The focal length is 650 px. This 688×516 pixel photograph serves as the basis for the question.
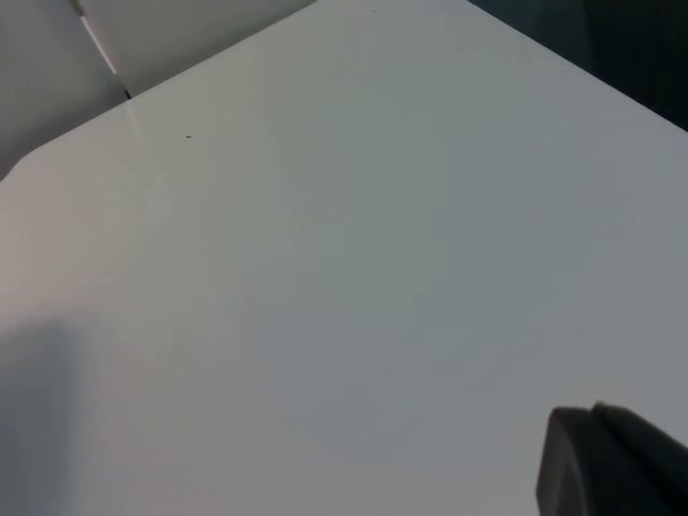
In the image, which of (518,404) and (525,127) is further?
(525,127)

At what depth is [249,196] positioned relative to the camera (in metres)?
0.58

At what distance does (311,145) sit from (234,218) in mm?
101

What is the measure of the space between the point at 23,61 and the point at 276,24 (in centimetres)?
27.4

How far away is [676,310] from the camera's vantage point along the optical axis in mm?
407

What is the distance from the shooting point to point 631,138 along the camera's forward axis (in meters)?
0.50

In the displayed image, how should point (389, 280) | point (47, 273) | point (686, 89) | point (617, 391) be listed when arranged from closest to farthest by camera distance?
point (617, 391)
point (389, 280)
point (47, 273)
point (686, 89)

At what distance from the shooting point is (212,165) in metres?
0.62

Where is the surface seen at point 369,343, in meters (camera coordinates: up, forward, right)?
(-0.046, 0.452, 0.018)

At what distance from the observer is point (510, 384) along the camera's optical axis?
40.5 cm

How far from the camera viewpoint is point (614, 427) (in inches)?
4.28

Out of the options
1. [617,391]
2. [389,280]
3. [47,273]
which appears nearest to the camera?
[617,391]

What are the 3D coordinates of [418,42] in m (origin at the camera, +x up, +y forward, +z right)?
(0.234, 0.658, 0.076)

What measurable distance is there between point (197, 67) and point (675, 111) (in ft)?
1.90

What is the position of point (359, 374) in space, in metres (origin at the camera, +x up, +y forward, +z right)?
(-0.066, 0.438, 0.011)

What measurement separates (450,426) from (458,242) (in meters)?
0.15

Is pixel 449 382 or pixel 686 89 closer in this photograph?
pixel 449 382

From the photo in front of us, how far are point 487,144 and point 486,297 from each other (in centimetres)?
15.5

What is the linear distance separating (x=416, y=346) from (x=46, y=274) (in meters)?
0.35

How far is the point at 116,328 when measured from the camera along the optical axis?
1.713 feet

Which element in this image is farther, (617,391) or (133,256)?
(133,256)

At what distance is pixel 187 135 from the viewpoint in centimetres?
66.3

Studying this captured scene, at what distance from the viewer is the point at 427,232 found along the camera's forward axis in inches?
19.65
